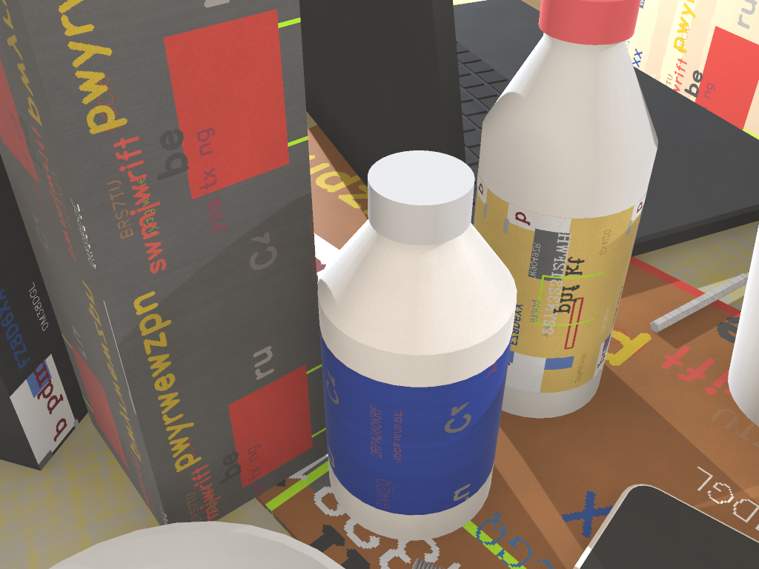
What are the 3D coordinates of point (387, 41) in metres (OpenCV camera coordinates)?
(0.003, -0.104, 0.333)

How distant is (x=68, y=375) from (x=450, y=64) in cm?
18.9

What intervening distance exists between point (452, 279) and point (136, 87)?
0.10m

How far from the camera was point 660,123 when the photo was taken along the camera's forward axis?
0.50 metres

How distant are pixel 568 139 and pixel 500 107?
0.03 meters

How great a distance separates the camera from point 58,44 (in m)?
0.16

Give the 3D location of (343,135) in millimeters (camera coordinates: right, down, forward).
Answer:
(-21, -89, 466)

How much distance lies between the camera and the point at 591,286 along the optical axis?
0.914 ft

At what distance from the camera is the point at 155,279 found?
210mm

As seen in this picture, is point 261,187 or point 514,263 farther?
point 514,263

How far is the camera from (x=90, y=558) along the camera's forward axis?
0.778 ft

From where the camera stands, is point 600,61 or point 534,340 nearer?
point 600,61

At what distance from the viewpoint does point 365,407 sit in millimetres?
239

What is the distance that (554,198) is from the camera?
0.839 ft

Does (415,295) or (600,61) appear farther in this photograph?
(600,61)

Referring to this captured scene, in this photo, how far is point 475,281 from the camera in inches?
8.80

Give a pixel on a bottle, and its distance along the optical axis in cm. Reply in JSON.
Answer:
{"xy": [414, 352], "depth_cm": 21.9}

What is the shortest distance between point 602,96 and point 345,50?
0.18 m
